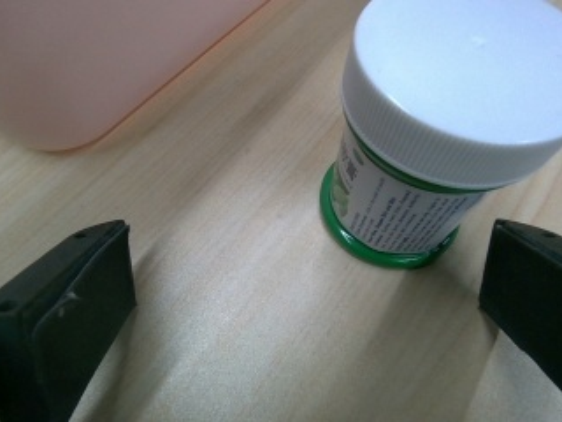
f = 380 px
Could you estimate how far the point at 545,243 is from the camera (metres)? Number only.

0.072

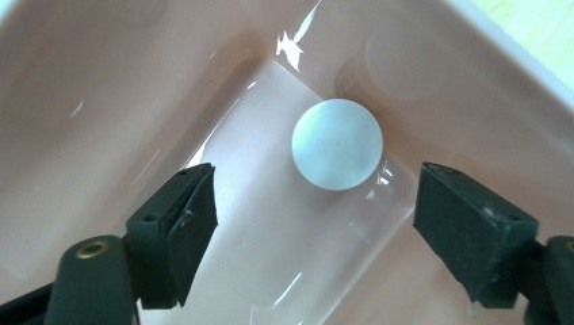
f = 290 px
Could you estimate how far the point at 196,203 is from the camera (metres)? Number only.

0.083

